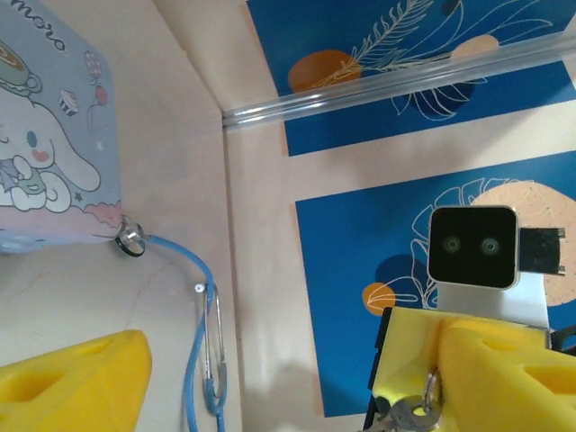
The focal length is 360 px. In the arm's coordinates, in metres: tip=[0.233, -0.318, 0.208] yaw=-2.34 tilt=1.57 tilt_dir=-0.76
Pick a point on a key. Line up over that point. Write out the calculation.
Key: at (409, 416)
Spot straight below the gripper: left of the picture
Error right in the picture: about 0.043 m
Error up in the picture: about 0.006 m
Picture right, in the arm's axes = (cos(yaw), sin(yaw)) = (cos(-2.34), sin(-2.34)) = (-0.696, -0.718)
Picture up, in the arm's axes = (-sin(yaw), cos(yaw)) = (0.718, -0.696)
Move = error right * picture right + error up * picture up = 0.043 * (-0.696, -0.718) + 0.006 * (0.718, -0.696) = (-0.026, -0.035) m
New position = tip + move = (0.233, -0.318) + (-0.026, -0.035) = (0.207, -0.353) m
Distance to move = sqrt((-0.026)^2 + (-0.035)^2) = 0.044 m
Lined up before the move (within 0.02 m)? 0.044 >= 0.02, so no
